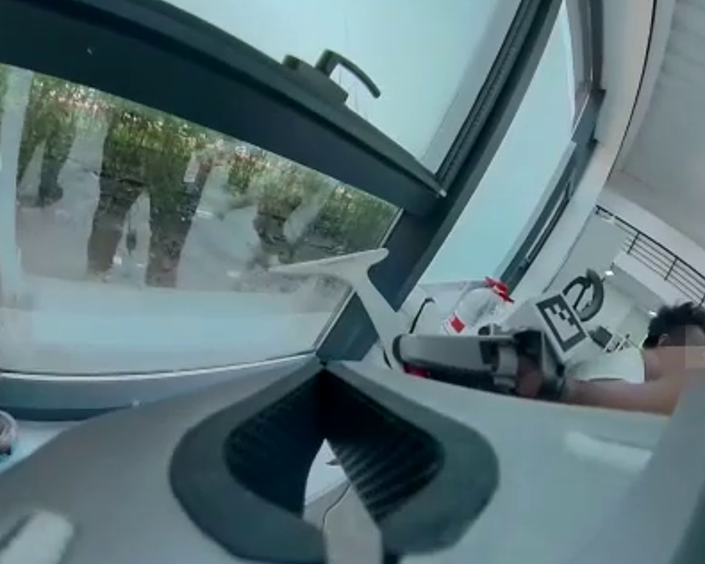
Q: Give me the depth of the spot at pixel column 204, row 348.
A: 63.6 centimetres
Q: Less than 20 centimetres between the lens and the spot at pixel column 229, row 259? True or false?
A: False
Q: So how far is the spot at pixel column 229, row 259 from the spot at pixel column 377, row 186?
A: 34.1 centimetres
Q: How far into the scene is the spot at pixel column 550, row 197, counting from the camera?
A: 176.6 centimetres
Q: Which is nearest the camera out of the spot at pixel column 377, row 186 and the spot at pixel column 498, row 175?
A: The spot at pixel column 377, row 186
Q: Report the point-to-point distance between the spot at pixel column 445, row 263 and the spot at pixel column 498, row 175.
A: 42.0 centimetres
